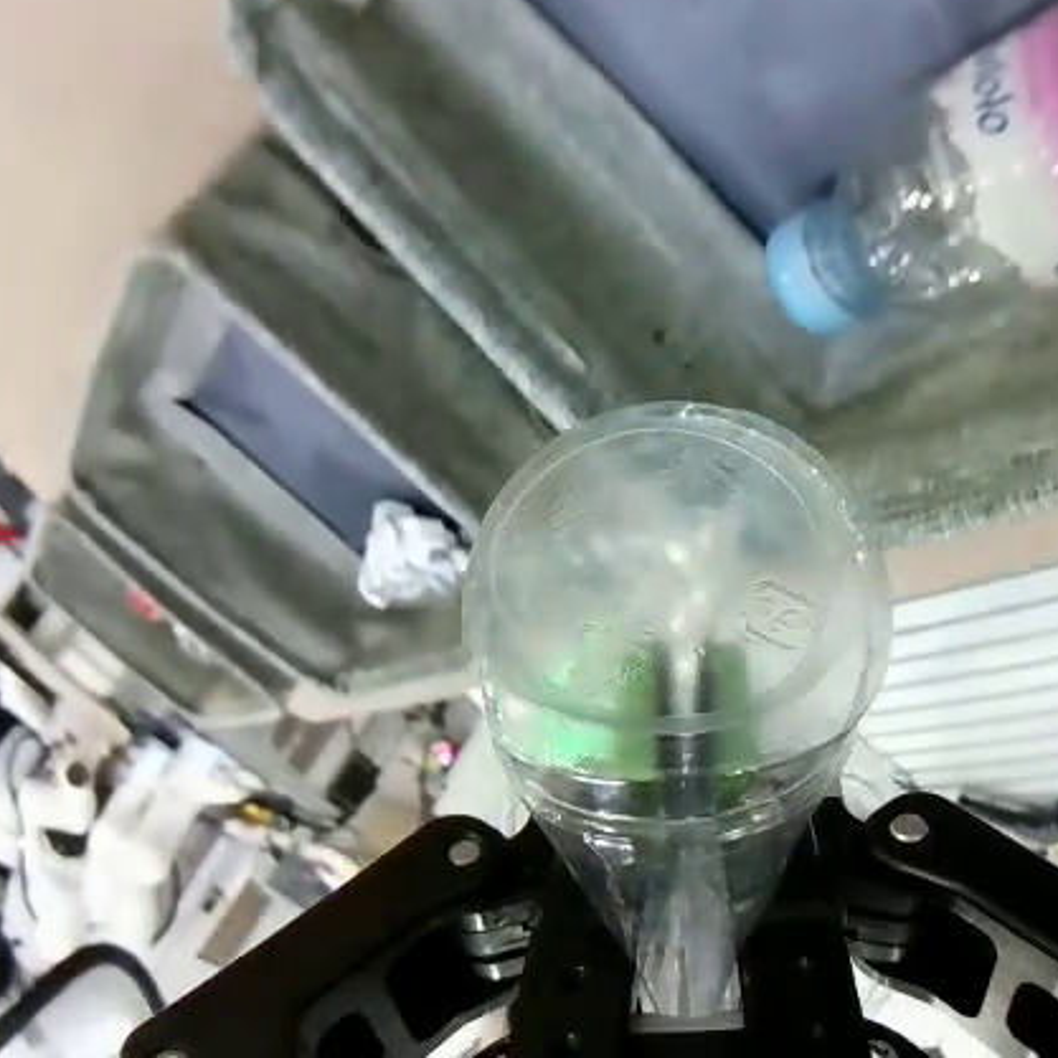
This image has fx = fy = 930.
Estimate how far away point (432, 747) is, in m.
2.420
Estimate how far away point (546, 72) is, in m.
0.252
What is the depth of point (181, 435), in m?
0.504
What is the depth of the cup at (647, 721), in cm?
10.0
